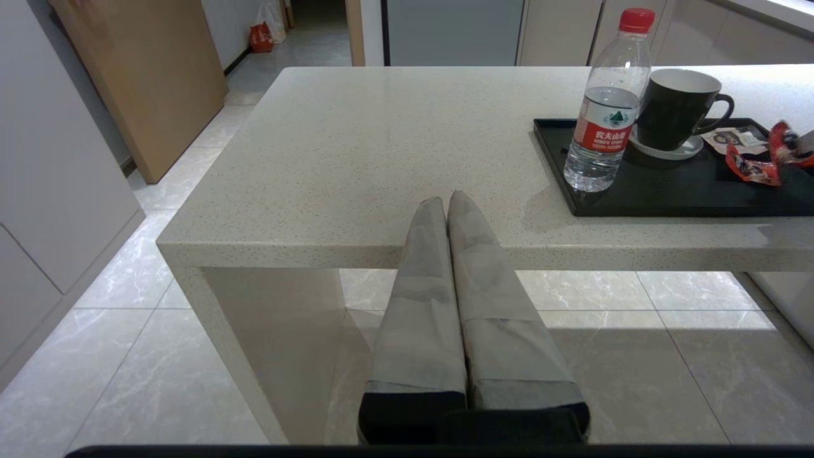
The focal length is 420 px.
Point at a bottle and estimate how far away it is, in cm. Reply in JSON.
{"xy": [620, 72], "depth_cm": 44.9}
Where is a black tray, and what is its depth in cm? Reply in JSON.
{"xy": [659, 188], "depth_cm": 55.6}
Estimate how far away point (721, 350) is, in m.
1.354
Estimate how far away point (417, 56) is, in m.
2.037
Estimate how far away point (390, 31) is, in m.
1.961
